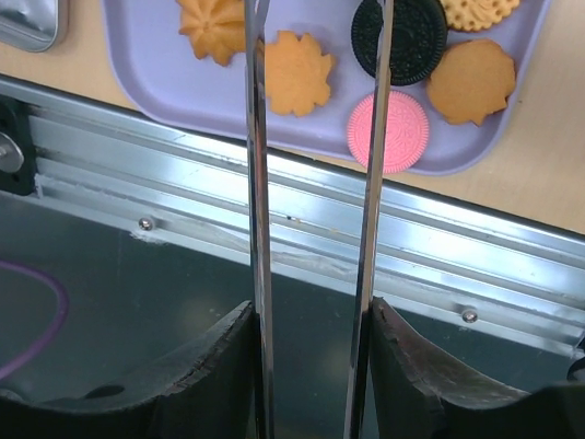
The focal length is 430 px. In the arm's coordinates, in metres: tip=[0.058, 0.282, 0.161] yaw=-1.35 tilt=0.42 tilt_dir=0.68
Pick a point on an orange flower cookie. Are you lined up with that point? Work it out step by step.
Orange flower cookie: at (211, 11)
Where the gripper would land: (364, 179)
Gap right in the image: about -0.077 m
Gap up in the image: about 0.093 m
Image right, in the arm's axes = (cos(yaw), sin(yaw)) = (cos(-1.35), sin(-1.35)) = (0.219, -0.976)
Image up, in the arm's axes = (-sin(yaw), cos(yaw)) = (0.976, 0.219)
Move = gap right * image right + gap up * image up = -0.077 * (0.219, -0.976) + 0.093 * (0.976, 0.219) = (0.074, 0.096) m
New position = tip + move = (0.058, 0.282) + (0.074, 0.096) = (0.132, 0.378) m
Distance to move = sqrt(0.074^2 + 0.096^2) = 0.121 m
Lined up (within 0.02 m)? 0.121 >= 0.02, so no
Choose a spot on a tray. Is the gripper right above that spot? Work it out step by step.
Tray: at (179, 90)
Where the gripper would land: (364, 179)
Gap right in the image: about -0.109 m
Gap up in the image: about 0.053 m
Image right, in the arm's axes = (cos(yaw), sin(yaw)) = (cos(-1.35), sin(-1.35)) = (0.219, -0.976)
Image up, in the arm's axes = (-sin(yaw), cos(yaw)) = (0.976, 0.219)
Move = gap right * image right + gap up * image up = -0.109 * (0.219, -0.976) + 0.053 * (0.976, 0.219) = (0.028, 0.118) m
New position = tip + move = (0.058, 0.282) + (0.028, 0.118) = (0.086, 0.400) m
Distance to move = sqrt(0.028^2 + 0.118^2) = 0.121 m
Lined up (within 0.02 m)? 0.121 >= 0.02, so no
